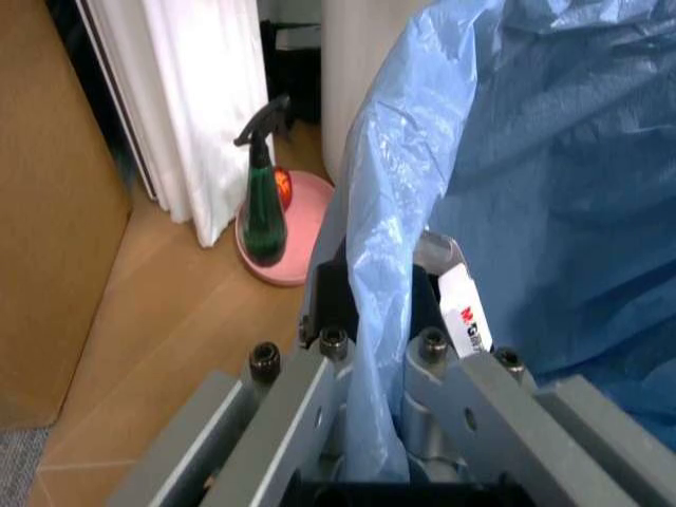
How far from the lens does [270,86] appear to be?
2.718 ft

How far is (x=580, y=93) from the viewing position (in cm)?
16.0

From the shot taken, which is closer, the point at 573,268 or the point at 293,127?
the point at 573,268

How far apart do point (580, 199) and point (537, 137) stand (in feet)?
0.15

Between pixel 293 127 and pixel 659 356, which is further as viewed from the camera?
pixel 293 127

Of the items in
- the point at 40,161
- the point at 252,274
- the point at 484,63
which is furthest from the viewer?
the point at 252,274

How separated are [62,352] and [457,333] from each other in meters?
0.55

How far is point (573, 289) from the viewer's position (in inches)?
8.59

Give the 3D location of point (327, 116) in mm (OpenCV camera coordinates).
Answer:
(-12, -201, 660)

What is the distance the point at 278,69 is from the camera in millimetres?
834

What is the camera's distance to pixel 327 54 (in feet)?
1.95

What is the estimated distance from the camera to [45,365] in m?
0.45

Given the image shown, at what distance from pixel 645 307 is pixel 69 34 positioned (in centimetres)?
70.6

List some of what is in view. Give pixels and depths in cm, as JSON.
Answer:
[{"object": "pink saucer", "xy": [301, 226], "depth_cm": 65.7}, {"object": "green spray bottle", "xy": [264, 190], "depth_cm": 53.8}, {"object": "blue bag", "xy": [507, 190], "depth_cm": 20.0}]

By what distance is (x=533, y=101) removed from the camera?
0.17 metres

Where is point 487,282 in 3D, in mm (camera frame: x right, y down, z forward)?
(105, 14, 232)

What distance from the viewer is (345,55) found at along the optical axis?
0.55 meters

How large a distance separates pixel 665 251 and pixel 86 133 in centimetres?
67.1
